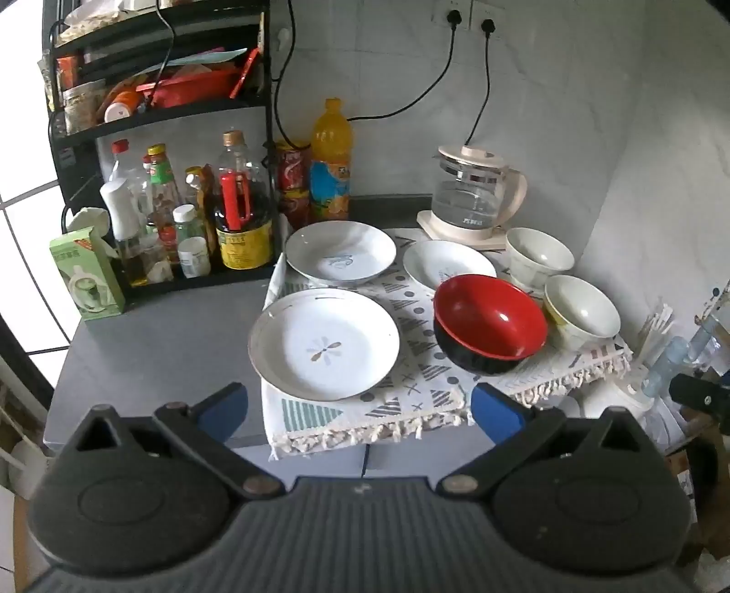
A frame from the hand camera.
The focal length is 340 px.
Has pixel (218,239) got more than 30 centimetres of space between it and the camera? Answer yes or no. yes
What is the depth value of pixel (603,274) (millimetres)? 1066 millimetres
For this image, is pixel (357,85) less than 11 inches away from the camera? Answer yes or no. no
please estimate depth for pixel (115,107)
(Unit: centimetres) 34.7 centimetres
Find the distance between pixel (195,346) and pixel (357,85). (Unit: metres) 0.583 metres
